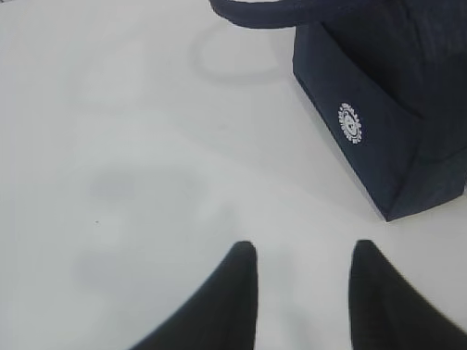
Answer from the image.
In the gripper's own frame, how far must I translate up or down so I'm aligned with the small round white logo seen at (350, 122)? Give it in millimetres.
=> 37 mm down
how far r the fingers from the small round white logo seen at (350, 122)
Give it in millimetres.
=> Approx. 271 mm
